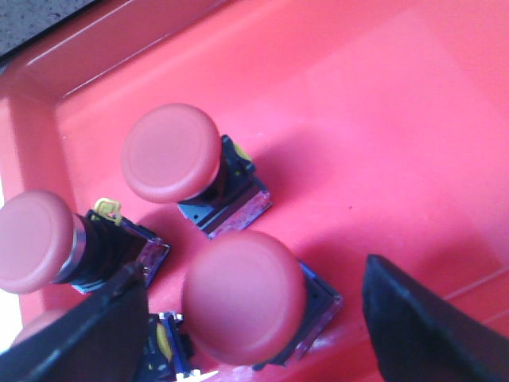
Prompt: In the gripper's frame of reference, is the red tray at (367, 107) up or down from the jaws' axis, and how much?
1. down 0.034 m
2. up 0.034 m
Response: 2.

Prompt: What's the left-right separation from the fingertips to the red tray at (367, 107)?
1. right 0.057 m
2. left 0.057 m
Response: 1.

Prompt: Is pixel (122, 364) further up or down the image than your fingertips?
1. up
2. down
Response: 2.

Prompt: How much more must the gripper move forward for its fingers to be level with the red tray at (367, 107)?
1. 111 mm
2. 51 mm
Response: 1.

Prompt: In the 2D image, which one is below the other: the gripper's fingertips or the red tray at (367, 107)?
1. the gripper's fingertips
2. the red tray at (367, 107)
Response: 1.

